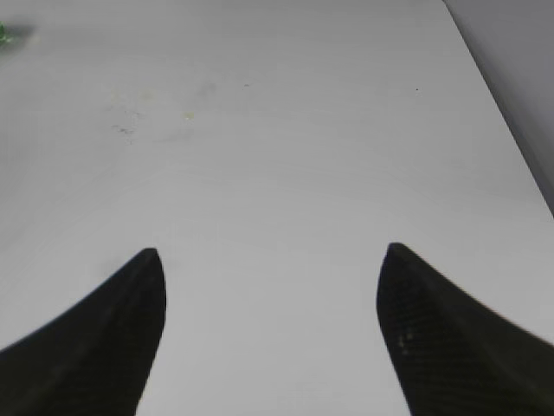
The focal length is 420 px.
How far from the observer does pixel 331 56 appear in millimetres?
502

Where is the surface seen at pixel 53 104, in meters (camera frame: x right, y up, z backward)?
(-0.232, 0.090, -0.441)

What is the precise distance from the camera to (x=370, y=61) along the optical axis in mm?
496

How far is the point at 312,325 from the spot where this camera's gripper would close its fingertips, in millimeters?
195

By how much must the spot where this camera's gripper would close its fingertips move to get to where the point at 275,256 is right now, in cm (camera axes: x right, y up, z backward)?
(-0.1, -2.5, -21.4)

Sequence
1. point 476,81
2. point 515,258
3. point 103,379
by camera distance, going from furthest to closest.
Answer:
point 476,81 > point 515,258 > point 103,379

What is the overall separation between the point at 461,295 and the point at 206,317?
24.1 centimetres

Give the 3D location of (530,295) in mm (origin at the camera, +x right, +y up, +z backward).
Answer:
(187, -77, -319)

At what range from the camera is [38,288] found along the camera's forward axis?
0.315 meters

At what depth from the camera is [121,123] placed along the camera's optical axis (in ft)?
1.393

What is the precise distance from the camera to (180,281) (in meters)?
0.321

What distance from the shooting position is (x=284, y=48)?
51.1 centimetres

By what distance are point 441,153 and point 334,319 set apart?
0.651 feet

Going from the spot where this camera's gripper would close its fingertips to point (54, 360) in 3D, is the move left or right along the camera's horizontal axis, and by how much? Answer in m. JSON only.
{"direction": "left", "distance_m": 0.035}

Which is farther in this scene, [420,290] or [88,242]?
[88,242]

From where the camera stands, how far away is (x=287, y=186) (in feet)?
1.242

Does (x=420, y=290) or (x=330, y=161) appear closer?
(x=420, y=290)

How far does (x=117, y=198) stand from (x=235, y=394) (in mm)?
191

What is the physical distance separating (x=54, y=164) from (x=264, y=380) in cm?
26.9

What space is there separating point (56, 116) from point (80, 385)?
1.383 ft

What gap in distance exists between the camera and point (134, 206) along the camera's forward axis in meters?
0.362

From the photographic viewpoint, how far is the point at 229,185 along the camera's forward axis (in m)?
0.378

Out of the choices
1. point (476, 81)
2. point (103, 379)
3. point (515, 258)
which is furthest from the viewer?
point (476, 81)

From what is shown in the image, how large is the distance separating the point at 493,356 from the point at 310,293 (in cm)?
25.2

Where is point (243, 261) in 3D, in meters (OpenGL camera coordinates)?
(-0.028, -0.054, -0.332)

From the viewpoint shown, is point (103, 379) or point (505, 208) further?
point (505, 208)

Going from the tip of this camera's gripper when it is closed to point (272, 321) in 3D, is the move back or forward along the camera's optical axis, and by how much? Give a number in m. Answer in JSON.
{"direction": "forward", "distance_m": 0.182}
